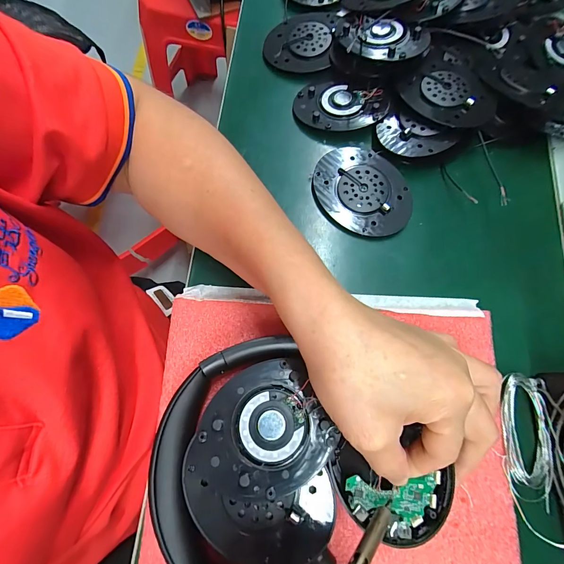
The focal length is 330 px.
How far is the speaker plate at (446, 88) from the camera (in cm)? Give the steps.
Edges: (424, 58), (486, 123)
Real span ≈ 7.7 cm
Span in pixels = sqrt((486 - 424)^2 + (123 - 58)^2) = 90 px
Depth = focal length * real span / span in pixels = 330 * 7.7 / 90 = 28.2 cm
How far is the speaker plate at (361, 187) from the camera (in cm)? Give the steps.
Edges: (312, 192), (411, 192)
Real span ≈ 8.2 cm
Span in pixels = 411 - 312 = 99 px
Depth = focal length * real span / span in pixels = 330 * 8.2 / 99 = 27.3 cm
